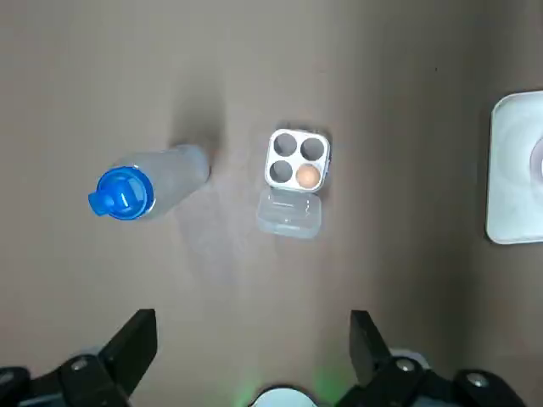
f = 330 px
[request] Does the ray from the fingers go within 0.04 metres of the brown egg located at 308,175?
[reply] No
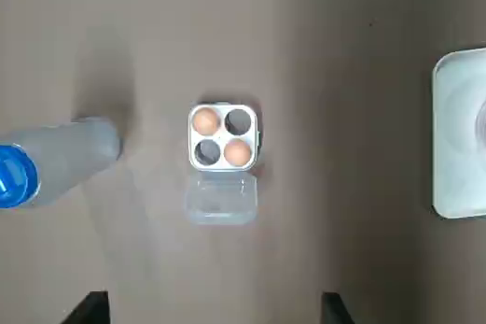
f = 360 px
[request] Does the ray from the fingers go within 0.03 metres of the egg carton located at 207,147?
[reply] No
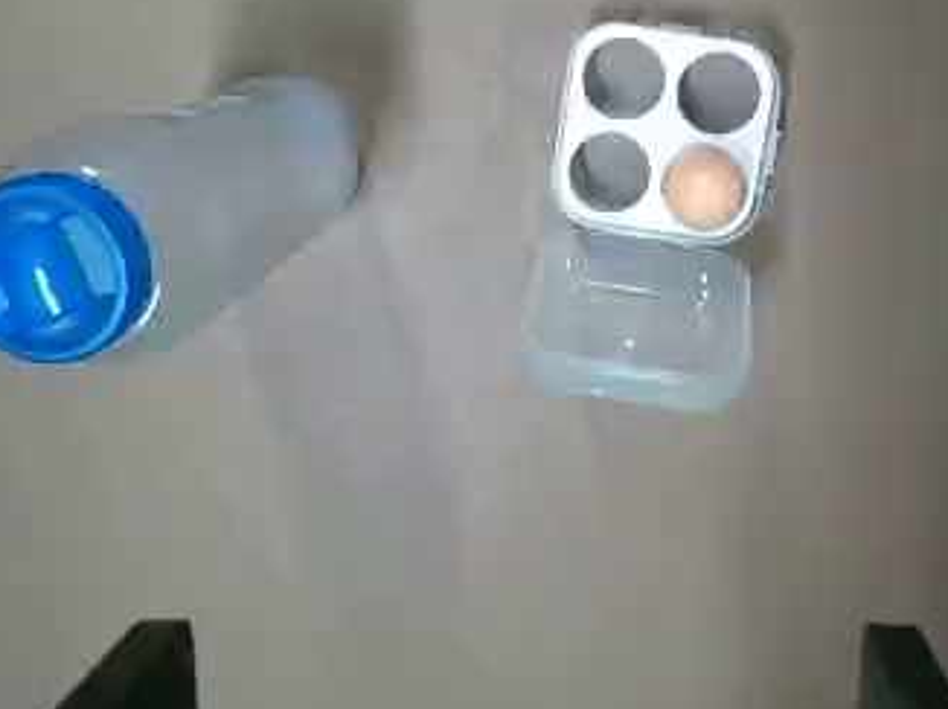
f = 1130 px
[request] Does the ray from the fingers go within 0.03 metres of the brown egg located at 702,187?
[reply] No
